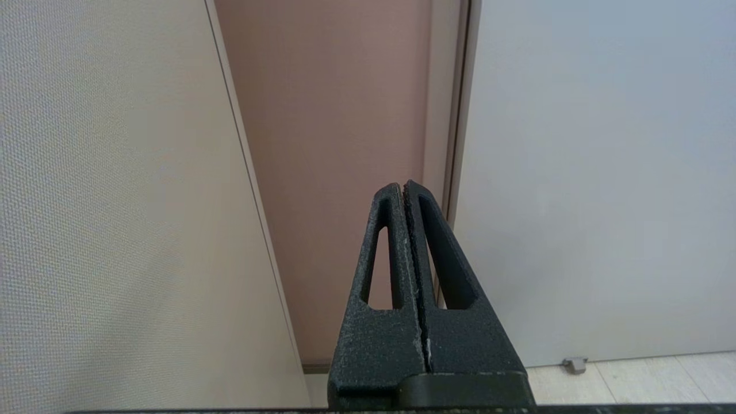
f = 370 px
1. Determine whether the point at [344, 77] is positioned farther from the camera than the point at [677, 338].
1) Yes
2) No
2
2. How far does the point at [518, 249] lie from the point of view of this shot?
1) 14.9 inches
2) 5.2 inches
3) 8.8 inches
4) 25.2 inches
4
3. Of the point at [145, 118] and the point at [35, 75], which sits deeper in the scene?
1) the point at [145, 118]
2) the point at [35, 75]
1
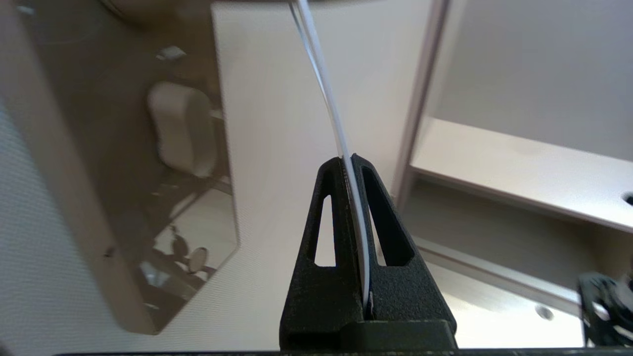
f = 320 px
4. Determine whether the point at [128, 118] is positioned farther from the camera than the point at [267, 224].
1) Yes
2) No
2
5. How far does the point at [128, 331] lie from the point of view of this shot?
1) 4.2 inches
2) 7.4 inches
2
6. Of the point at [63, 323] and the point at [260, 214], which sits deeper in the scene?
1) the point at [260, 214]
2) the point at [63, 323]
1
